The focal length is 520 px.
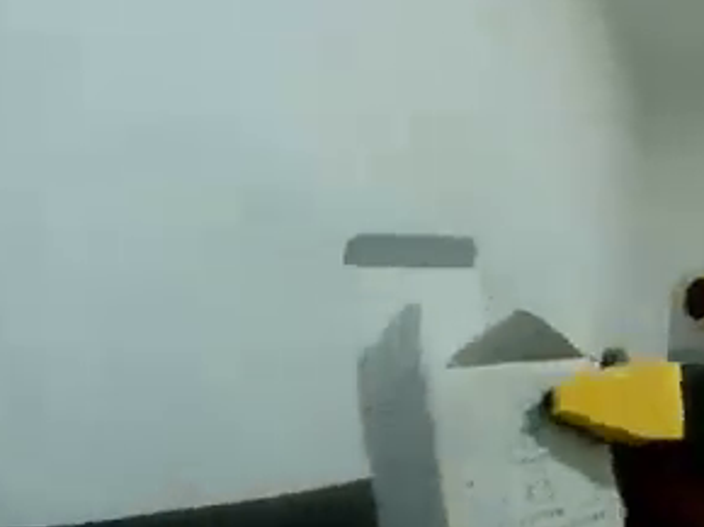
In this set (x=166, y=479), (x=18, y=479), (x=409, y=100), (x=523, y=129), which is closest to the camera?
(x=18, y=479)

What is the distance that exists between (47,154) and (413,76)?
0.531 m

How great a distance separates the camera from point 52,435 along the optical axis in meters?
0.356

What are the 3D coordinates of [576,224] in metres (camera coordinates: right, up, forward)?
(0.646, 0.128, 1.394)

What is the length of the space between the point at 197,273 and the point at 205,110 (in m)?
0.153

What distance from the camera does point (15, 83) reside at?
31.0 cm

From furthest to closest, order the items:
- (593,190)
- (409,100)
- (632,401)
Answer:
(593,190), (409,100), (632,401)

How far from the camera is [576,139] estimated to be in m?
1.339

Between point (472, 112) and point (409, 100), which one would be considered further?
point (472, 112)

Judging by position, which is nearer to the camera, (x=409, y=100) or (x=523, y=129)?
(x=409, y=100)

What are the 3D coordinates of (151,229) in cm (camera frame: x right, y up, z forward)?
(-17.5, 3.4, 42.7)

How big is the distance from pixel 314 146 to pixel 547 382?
0.484 m

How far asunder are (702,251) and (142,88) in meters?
2.373

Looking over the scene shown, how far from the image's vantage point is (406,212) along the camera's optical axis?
0.734 meters

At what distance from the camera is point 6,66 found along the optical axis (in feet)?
0.984

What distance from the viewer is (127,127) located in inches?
15.60

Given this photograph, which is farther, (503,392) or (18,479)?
(18,479)

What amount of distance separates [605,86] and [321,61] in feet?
4.690

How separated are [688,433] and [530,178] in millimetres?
1030

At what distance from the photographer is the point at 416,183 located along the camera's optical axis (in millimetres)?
749

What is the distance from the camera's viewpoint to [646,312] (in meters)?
2.081

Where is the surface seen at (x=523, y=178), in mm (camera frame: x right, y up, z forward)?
(364, 192, 1063)

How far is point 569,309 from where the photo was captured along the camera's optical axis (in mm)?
1411
